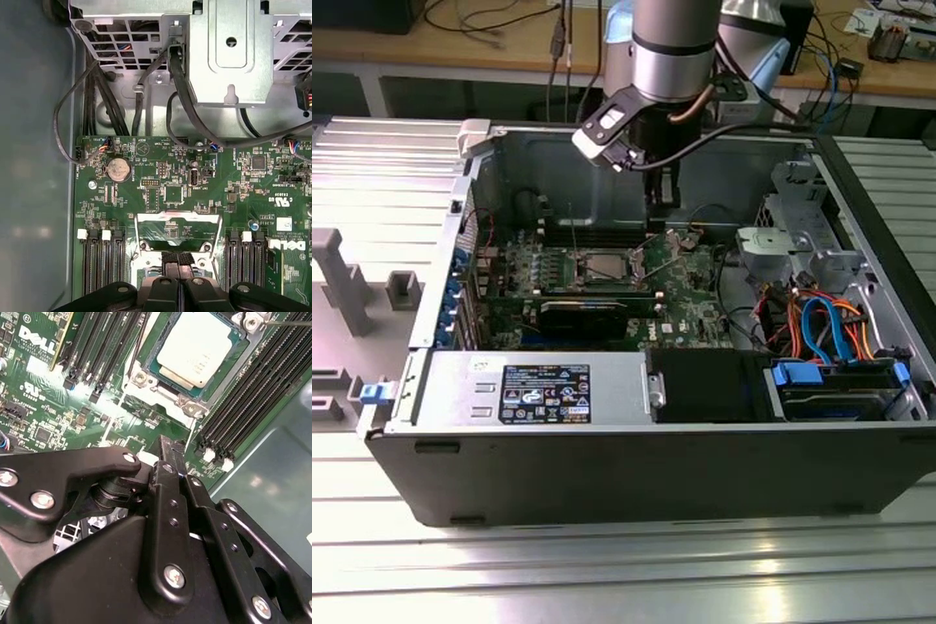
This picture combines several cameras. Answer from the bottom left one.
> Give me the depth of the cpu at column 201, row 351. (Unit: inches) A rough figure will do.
Approximately 7 in.
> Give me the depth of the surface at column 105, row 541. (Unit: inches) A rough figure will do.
Approximately 3 in.
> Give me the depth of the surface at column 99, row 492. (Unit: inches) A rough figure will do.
Approximately 4 in.
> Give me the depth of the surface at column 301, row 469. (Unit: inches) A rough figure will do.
Approximately 7 in.
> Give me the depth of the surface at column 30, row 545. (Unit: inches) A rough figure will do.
Approximately 3 in.
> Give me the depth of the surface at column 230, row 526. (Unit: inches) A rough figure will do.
Approximately 4 in.
